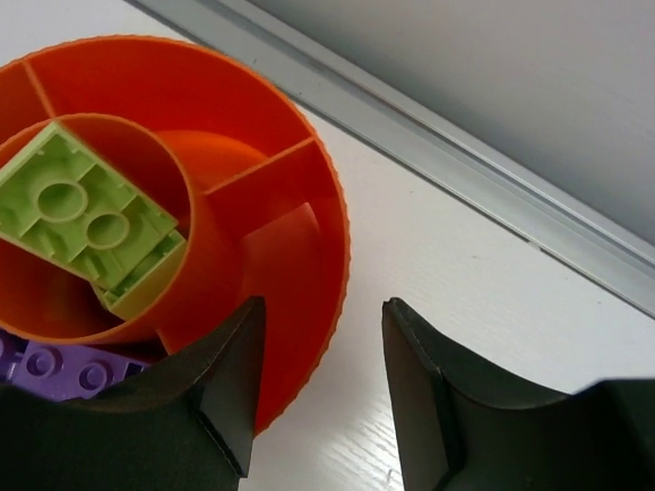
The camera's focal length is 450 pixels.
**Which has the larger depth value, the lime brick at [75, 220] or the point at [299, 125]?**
the point at [299, 125]

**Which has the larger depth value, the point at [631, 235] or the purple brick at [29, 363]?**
the point at [631, 235]

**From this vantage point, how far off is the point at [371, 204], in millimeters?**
247 millimeters

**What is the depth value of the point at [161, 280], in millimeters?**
138 millimeters

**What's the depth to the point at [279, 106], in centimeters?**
16 centimeters

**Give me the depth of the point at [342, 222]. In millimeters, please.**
151 millimeters

